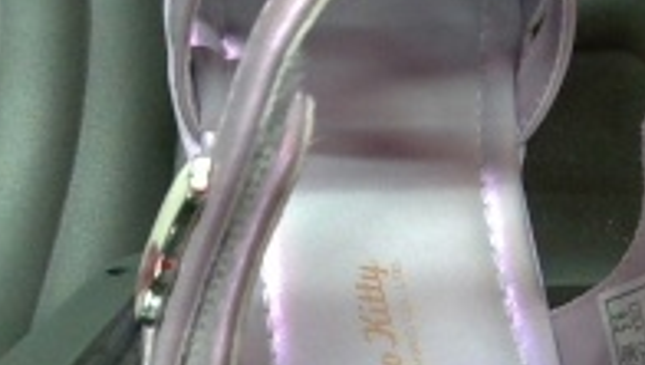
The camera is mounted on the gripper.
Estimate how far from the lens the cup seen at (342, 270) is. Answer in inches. not visible
Does the lilac sandal seen at (426, 327) fall at a range of less than 5 inches from the camera? yes
Could you estimate how far the spot at pixel (8, 291) is from the camera? Answer in inches. 5.0 inches
How far is the spot at pixel (314, 225) located from the spot at pixel (452, 271)? Answer in inches. 0.8 inches
